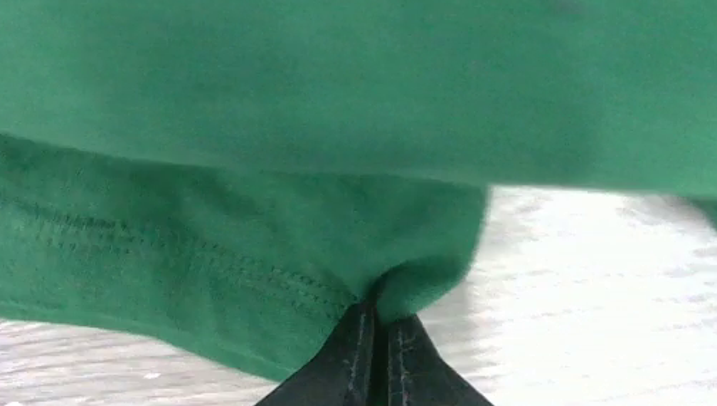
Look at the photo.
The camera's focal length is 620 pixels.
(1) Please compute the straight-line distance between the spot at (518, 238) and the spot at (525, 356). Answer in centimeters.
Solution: About 3.2cm apart.
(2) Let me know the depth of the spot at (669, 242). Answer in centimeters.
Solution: I'd say 14.6cm.
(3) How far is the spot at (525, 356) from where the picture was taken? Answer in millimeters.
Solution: Roughly 153mm from the viewpoint.
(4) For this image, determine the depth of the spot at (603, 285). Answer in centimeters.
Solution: I'd estimate 14.8cm.
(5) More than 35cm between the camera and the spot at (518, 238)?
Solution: no
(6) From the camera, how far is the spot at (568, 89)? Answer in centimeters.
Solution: I'd estimate 12.9cm.
